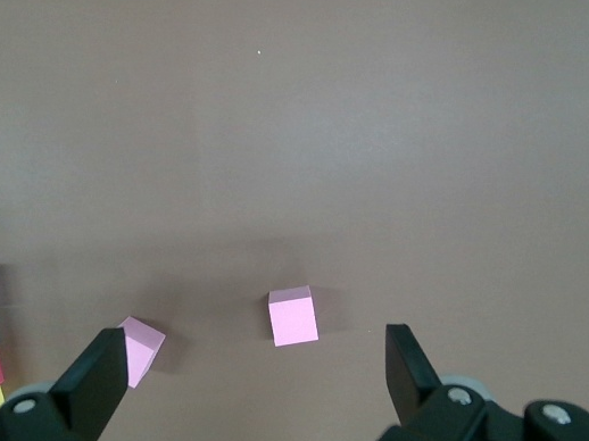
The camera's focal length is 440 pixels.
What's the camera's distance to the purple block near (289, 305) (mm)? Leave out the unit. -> 602
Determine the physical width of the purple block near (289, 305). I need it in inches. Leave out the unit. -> 2.4
